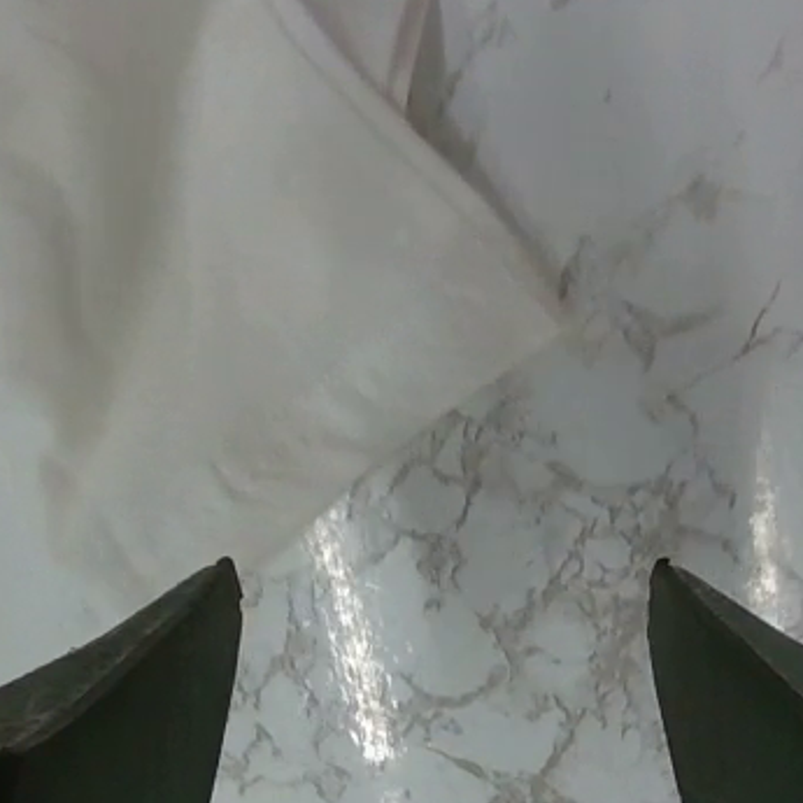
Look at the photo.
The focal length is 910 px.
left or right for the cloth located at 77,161 Left!
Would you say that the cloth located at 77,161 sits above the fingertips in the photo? Yes.
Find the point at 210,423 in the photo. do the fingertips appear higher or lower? In the photo, the fingertips appear lower than the point at 210,423.
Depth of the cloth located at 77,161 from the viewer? The depth is 0.187m.
